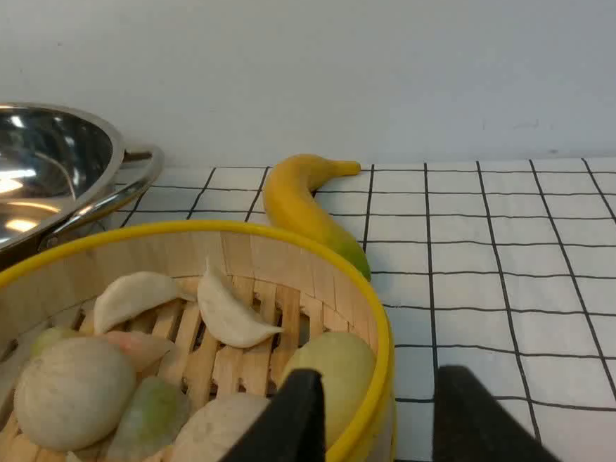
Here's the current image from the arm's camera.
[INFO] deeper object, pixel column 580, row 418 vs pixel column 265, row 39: Pixel column 265, row 39.
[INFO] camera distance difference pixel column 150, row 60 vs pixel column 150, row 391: 9.8 inches.
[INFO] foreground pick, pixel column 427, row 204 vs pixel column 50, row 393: Pixel column 50, row 393.
